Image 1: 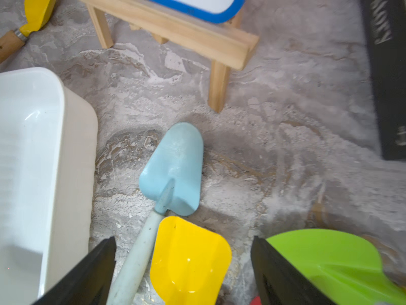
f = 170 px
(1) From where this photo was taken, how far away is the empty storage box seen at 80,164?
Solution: ~0.174 meters
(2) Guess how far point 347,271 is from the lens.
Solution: ~0.164 meters
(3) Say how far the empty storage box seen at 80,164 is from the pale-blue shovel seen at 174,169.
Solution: ~0.104 meters
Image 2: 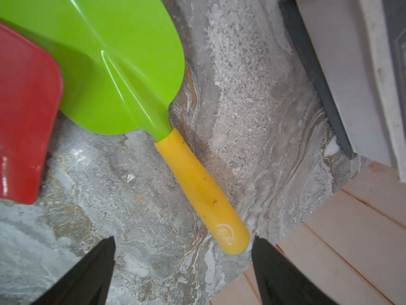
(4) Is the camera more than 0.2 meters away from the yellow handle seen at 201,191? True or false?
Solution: false
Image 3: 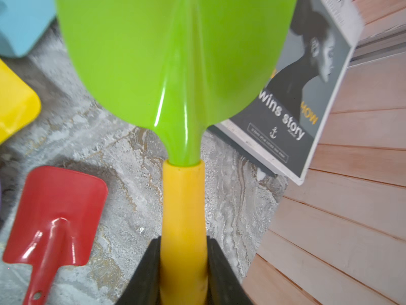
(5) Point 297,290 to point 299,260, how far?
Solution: ~0.039 meters
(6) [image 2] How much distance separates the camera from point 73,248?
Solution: ~0.126 meters
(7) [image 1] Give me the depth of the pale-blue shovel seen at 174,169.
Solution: ~0.190 meters
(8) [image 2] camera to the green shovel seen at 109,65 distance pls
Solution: ~0.086 meters
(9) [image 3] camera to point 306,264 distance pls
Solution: ~0.289 meters
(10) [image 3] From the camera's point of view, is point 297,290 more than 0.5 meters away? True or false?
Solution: false
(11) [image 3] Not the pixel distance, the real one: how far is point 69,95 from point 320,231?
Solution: ~0.387 meters
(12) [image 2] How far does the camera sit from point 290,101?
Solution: ~0.141 meters
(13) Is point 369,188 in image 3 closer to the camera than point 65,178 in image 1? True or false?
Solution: false
